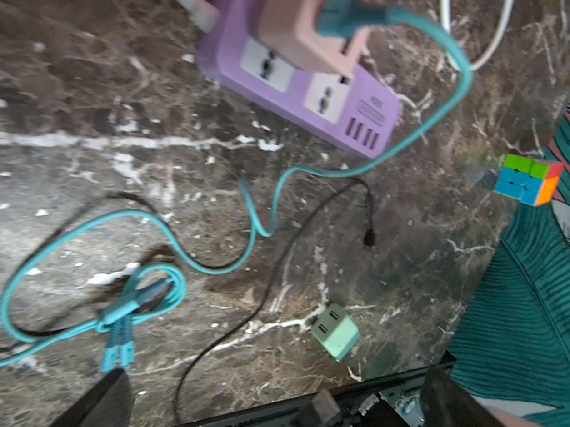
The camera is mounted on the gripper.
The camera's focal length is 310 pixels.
The camera is separated from the purple power strip located at <296, 90> by 19 centimeters.
The in-plane displacement between the gripper axis and the purple power strip located at <296, 90> amounts to 1 centimeter to the right and 7 centimeters up.
